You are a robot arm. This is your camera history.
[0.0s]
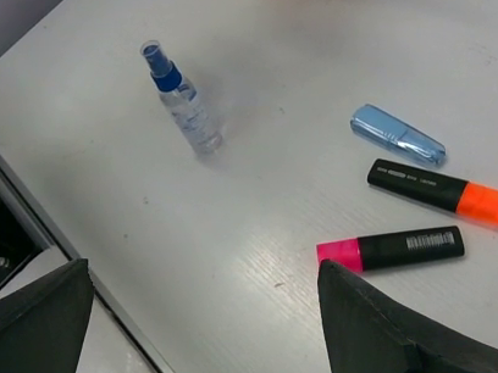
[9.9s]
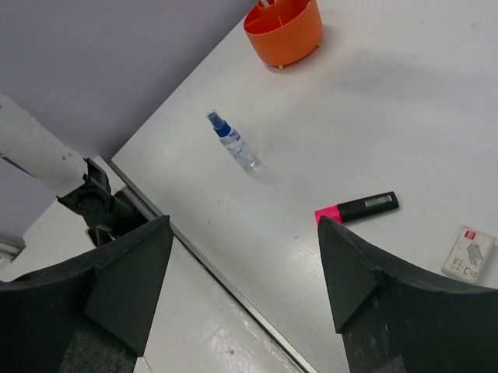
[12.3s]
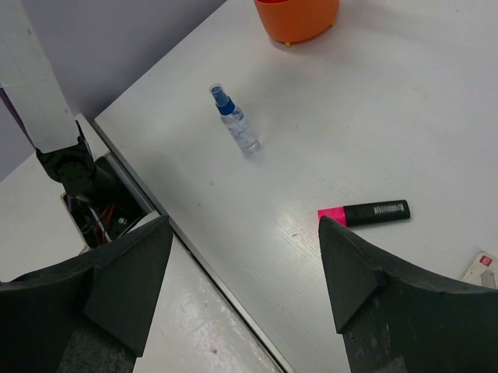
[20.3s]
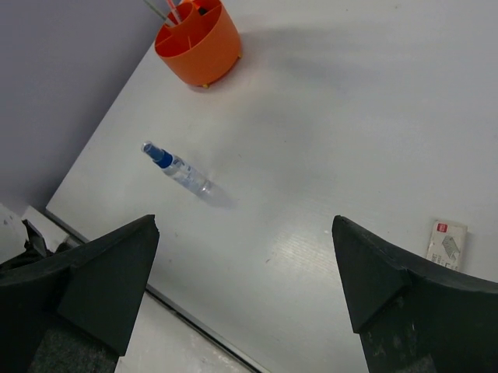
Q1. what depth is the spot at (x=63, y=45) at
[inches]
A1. about 26.3 inches

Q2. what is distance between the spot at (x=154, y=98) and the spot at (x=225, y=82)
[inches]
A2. about 7.2 inches

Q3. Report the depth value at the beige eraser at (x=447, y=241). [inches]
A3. about 11.8 inches

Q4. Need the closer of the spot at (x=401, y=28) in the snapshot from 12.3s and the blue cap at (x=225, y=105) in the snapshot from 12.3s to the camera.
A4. the blue cap at (x=225, y=105) in the snapshot from 12.3s

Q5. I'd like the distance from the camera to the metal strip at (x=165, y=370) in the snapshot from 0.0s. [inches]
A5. about 14.7 inches

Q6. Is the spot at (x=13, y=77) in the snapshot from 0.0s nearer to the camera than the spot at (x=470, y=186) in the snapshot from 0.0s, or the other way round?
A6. the spot at (x=470, y=186) in the snapshot from 0.0s

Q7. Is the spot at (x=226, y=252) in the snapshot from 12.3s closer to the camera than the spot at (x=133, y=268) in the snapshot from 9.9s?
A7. nope

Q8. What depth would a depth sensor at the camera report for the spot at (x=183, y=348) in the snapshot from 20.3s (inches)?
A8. about 15.3 inches

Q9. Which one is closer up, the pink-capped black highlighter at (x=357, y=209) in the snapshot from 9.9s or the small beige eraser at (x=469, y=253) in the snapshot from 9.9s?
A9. the small beige eraser

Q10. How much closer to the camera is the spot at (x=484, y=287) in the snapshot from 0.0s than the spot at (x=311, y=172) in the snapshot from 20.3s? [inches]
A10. 3.1 inches

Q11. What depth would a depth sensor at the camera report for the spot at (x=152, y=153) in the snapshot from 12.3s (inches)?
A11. about 22.3 inches

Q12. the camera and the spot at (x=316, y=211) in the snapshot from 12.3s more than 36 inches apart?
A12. nope

